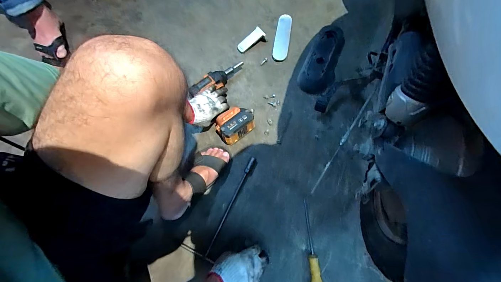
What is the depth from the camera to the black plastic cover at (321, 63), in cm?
74.1
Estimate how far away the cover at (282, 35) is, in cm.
80.2
